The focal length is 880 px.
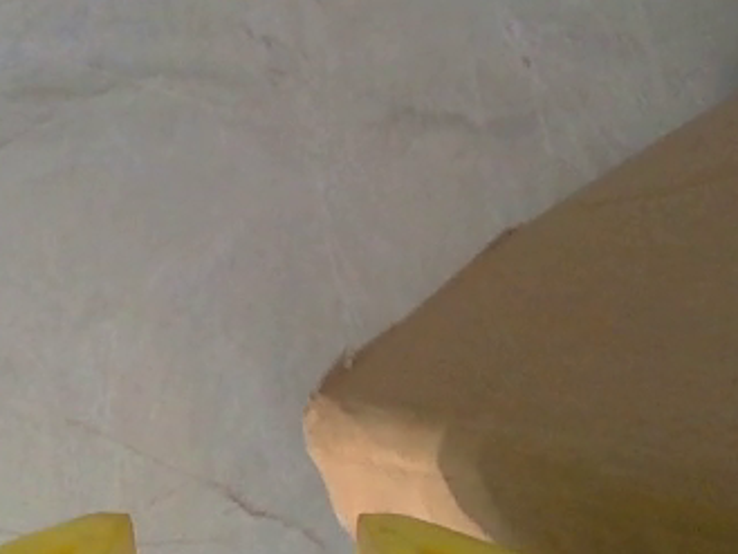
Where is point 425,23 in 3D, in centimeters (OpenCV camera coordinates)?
(1.1, -5.2, 18.1)

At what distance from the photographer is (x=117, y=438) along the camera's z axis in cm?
15.6

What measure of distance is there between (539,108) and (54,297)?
107 millimetres

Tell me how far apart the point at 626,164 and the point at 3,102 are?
12.7cm

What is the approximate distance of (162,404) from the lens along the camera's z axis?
0.523 ft

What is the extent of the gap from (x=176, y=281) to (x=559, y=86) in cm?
9.2

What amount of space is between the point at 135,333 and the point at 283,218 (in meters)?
0.036

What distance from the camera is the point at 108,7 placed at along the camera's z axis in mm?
156

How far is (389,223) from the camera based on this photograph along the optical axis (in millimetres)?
177

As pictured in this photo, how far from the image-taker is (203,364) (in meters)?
0.162

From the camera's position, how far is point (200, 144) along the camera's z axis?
163 millimetres

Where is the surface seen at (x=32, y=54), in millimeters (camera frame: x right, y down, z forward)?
(-61, -40, 151)

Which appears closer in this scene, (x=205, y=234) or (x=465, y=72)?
(x=205, y=234)

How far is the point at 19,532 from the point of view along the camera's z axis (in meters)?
0.149

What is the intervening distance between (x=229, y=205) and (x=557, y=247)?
6.0 centimetres

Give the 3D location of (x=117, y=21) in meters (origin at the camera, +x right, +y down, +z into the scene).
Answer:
(-0.047, -0.048, 0.157)

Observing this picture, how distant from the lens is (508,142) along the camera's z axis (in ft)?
0.616

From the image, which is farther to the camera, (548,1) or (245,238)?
(548,1)

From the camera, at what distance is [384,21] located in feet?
0.582

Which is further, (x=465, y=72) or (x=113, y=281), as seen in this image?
(x=465, y=72)
